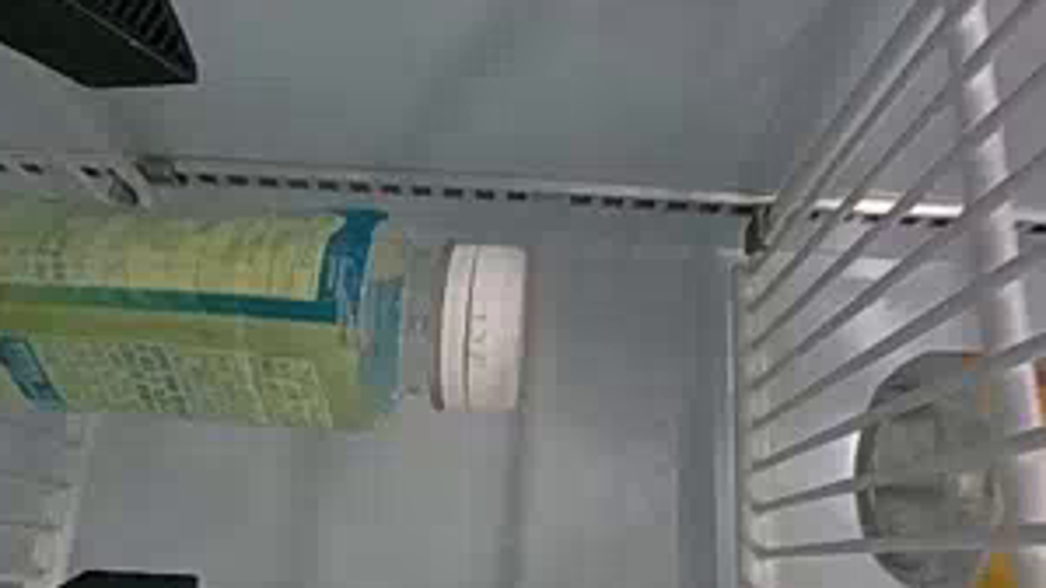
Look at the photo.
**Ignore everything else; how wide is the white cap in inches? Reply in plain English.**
The width of the white cap is 0.7 inches.

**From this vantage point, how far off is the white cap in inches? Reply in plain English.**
The white cap appears at a camera distance of 6.5 inches.

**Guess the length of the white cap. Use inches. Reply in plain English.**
Based on the photo, the length of the white cap is estimated at 1.4 inches.

